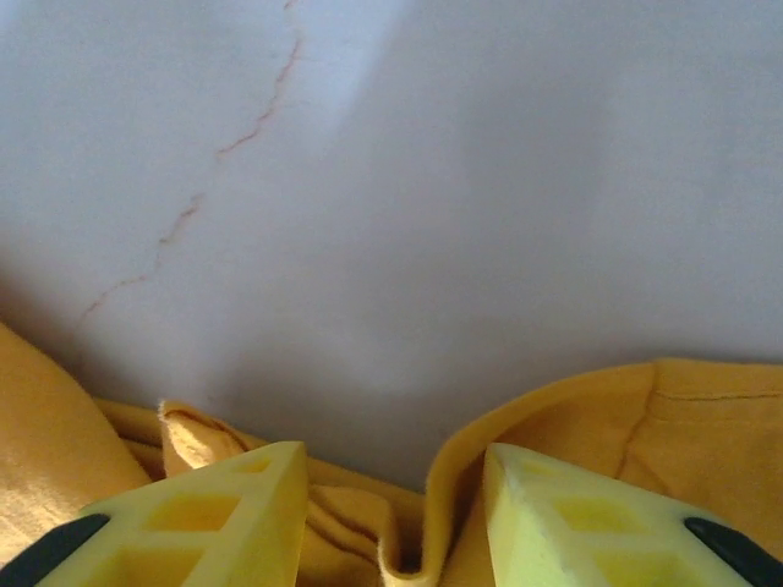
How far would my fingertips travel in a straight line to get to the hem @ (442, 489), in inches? about 0.4 inches
